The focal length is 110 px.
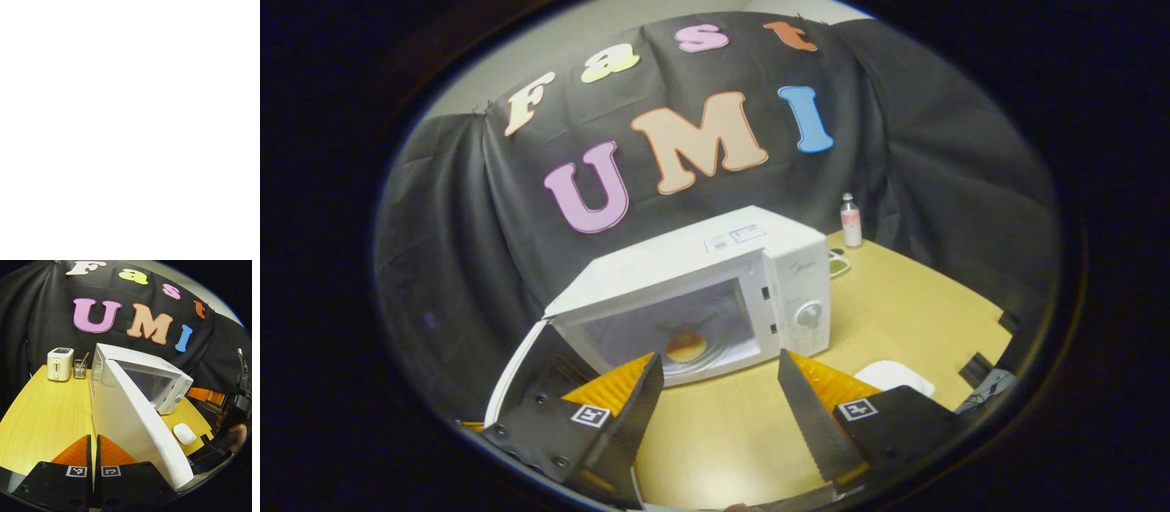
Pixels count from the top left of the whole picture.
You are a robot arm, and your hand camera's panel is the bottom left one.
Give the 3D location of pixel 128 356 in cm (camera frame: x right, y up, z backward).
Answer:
(1.2, 11.9, -39.1)

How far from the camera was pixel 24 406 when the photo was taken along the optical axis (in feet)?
0.895

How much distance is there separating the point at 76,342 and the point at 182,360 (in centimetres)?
91.4

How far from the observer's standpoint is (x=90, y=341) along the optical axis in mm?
692

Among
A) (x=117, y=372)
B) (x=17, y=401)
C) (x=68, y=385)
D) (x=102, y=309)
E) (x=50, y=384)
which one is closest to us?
(x=117, y=372)

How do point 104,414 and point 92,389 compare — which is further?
point 92,389

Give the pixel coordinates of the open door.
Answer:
(136, 424)

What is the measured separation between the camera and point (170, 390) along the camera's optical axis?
0.490 m

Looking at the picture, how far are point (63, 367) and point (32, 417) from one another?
0.314 meters

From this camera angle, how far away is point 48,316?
18.87 inches

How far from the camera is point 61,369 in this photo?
469mm

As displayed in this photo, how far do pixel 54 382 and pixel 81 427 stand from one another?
12.52 inches

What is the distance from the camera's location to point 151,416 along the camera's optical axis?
5.67 inches

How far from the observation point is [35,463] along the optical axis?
14.2 cm

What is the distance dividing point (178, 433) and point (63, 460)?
0.533 m

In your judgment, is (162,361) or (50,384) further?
(162,361)

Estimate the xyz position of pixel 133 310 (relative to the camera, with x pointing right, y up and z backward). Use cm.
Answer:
(9.8, 57.0, -60.3)

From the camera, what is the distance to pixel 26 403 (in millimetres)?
289
